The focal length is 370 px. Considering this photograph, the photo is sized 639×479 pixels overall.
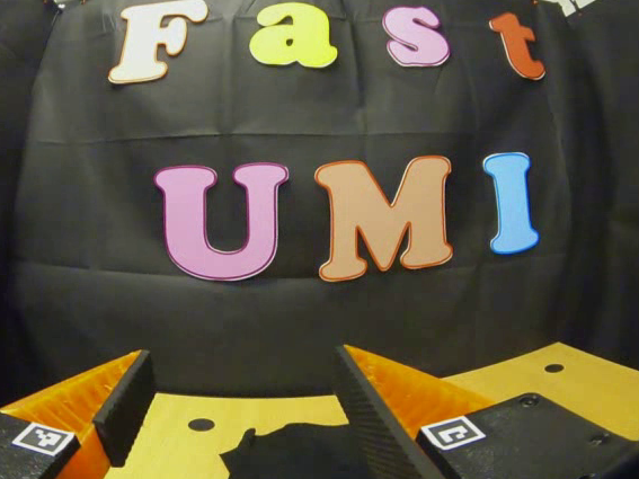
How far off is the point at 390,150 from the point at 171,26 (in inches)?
28.69

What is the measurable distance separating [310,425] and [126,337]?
19.43 inches

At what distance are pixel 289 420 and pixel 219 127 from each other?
795 mm

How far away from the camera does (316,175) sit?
0.817 meters

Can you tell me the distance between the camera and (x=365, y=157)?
0.827 metres

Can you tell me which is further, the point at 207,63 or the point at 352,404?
the point at 207,63

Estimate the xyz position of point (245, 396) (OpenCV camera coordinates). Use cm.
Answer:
(-16.1, 45.7, 81.5)

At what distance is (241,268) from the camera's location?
80.7 cm

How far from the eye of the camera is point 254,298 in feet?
2.643

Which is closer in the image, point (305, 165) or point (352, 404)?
point (352, 404)

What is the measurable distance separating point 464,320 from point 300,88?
0.792 metres

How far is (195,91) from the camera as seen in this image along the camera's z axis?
0.794m

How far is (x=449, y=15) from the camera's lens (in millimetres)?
822

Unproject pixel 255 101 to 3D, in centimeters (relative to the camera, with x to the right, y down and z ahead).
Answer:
(-15.1, -38.4, 80.9)

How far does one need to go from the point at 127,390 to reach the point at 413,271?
0.791 m

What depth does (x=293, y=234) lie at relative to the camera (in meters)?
0.817

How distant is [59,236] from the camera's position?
0.735 m

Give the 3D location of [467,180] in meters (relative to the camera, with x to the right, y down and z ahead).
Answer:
(0.377, -0.148, 0.839)

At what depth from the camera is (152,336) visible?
77.4cm

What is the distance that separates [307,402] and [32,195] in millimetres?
926
